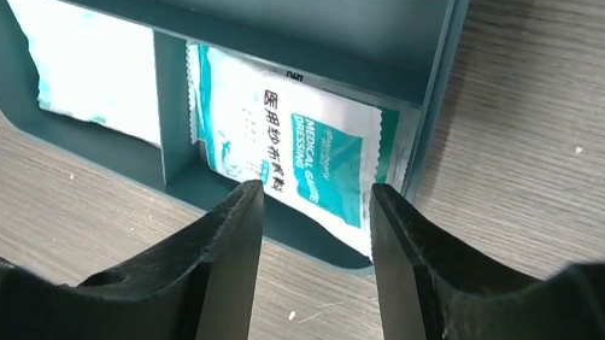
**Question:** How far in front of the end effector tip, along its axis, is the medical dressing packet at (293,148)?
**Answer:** 2.8 centimeters in the pointing direction.

